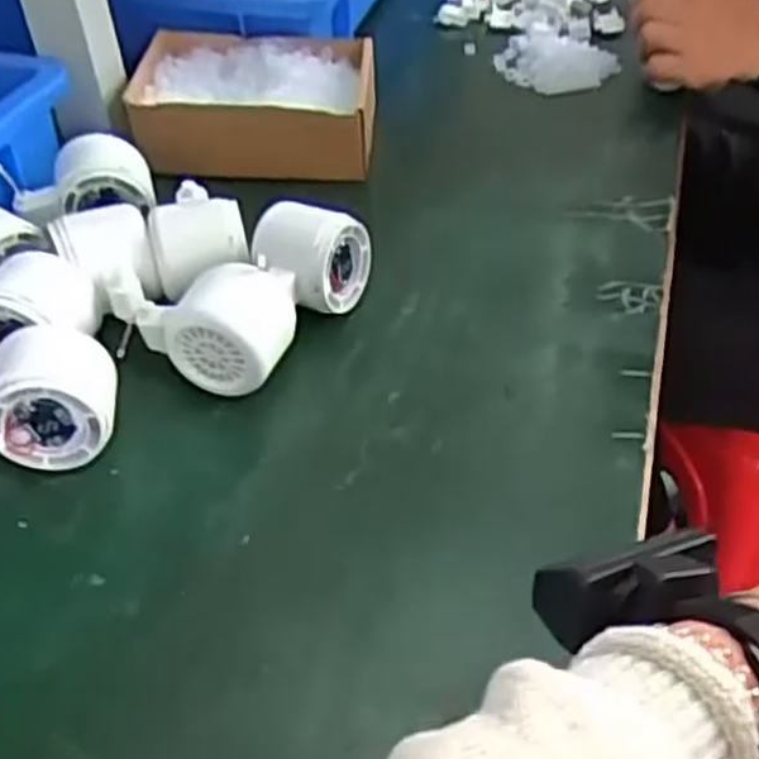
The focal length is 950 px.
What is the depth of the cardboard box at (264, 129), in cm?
70.7
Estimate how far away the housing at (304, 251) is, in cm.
56.2
